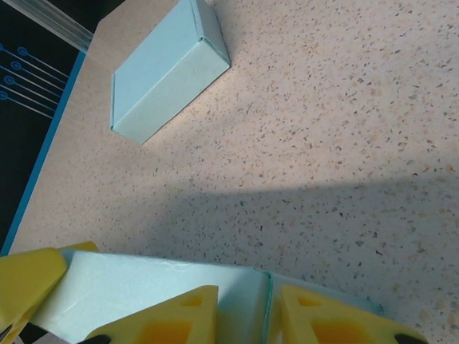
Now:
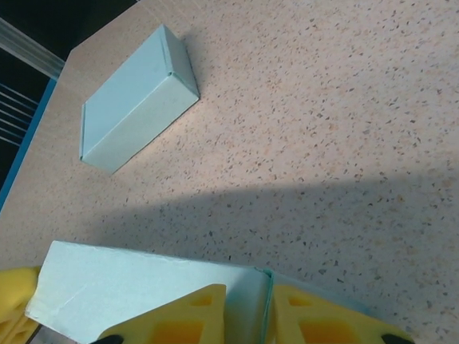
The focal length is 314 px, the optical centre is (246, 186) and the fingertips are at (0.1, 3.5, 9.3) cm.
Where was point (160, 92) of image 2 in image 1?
[189, 60]
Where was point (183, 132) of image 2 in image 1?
[213, 101]
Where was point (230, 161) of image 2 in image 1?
[262, 130]
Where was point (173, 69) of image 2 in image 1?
[204, 34]
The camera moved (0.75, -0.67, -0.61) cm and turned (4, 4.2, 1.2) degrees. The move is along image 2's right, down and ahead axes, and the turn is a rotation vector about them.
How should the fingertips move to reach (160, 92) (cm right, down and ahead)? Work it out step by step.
Match in image 1: (189, 60)
Lens distortion: small
Without the rotation = (189, 60) rotated by (-4, -4.2, -1.2) degrees = (164, 84)
Disparity in y = 84 − 92 = -8 px, too small to triangulate
Depth by eye ≈ 31.1 cm
Right of the camera = (x − centre x) × depth ÷ focal length = (160 − 246) × 31.1 ÷ 314 = -8.5 cm
Down from the camera = (y − centre y) × depth ÷ focal length = (92 − 186) × 31.1 ÷ 314 = -9.3 cm
Offset = (right, down, depth) − fingertips = (-8.5, -9.3, 31.1) − (0.1, 3.5, 9.3) = (-8.6, -12.8, 21.8) cm
Between the fingers? no
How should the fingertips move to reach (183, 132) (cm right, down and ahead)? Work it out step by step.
Match in image 1: (213, 101)
Lens distortion: small
Without the rotation = (213, 101) rotated by (-4, -4.2, -1.2) degrees = (189, 124)
Disparity in y = 124 − 132 = -8 px, too small to triangulate
Depth by eye ≈ 32.6 cm
Right of the camera = (x − centre x) × depth ÷ focal length = (183 − 246) × 32.6 ÷ 314 = -6.5 cm
Down from the camera = (y − centre y) × depth ÷ focal length = (132 − 186) × 32.6 ÷ 314 = -5.6 cm
Offset = (right, down, depth) − fingertips = (-6.5, -5.6, 32.6) − (0.1, 3.5, 9.3) = (-6.6, -9.1, 23.3) cm
Between the fingers? no
